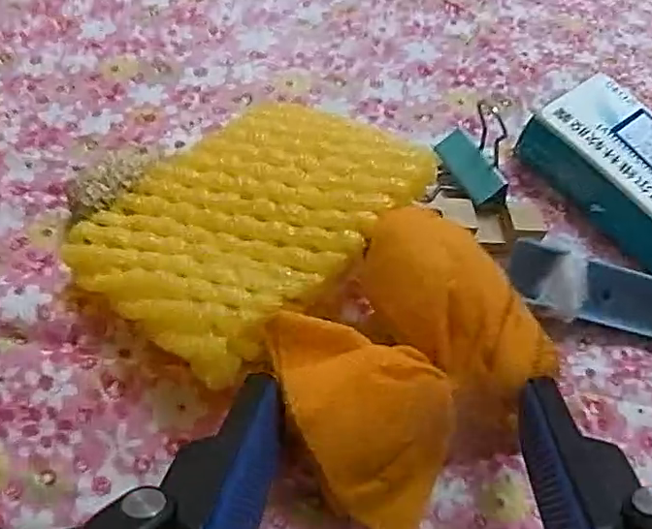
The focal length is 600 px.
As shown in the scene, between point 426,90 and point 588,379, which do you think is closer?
point 588,379

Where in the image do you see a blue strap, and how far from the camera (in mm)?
(650,298), 155 mm

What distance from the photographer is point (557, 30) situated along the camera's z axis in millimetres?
240

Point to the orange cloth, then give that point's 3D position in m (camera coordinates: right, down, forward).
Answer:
(388, 420), at (0.011, 0.030, 0.111)

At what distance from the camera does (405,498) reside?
117mm

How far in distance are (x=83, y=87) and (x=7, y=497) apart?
0.128 meters

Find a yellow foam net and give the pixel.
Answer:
(233, 226)

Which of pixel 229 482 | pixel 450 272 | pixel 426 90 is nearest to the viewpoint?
pixel 229 482

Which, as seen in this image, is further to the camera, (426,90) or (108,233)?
(426,90)

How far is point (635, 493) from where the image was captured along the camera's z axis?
75 millimetres

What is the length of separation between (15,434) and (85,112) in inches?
4.00

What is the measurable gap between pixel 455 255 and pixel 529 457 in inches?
1.78

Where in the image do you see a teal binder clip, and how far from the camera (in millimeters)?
(472, 172), 171 millimeters

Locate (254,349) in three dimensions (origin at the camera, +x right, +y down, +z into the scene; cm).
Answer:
(-1.5, 1.7, 12.0)

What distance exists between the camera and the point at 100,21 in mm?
199

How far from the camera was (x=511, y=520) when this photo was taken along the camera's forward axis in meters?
0.125

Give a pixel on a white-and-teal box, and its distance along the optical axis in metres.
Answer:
[650, 177], 0.167 metres

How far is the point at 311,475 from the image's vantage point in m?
0.127

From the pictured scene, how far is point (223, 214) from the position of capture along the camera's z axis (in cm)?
13.6

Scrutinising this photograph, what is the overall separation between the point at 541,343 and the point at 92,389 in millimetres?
103

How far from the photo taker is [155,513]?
7.9 centimetres

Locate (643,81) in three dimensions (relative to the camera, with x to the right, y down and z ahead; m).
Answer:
(0.140, -0.082, 0.231)
